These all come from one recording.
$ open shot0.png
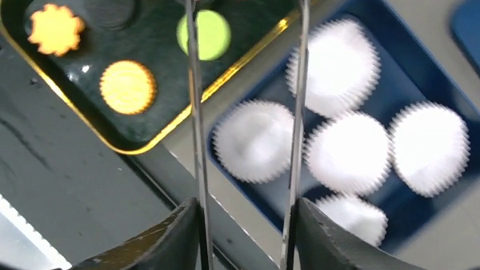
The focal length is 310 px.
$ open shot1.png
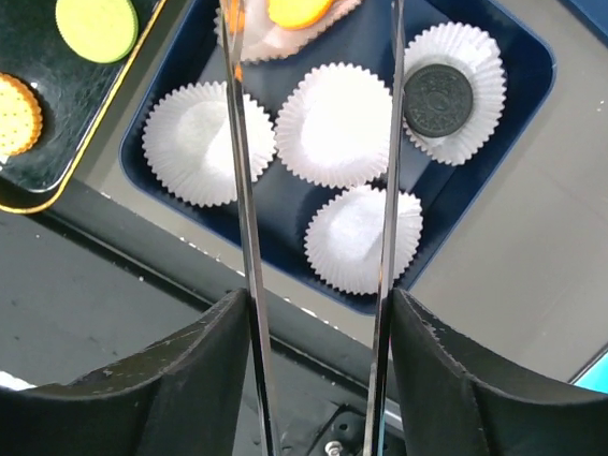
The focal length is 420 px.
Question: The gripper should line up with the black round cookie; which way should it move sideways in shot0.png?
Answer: left

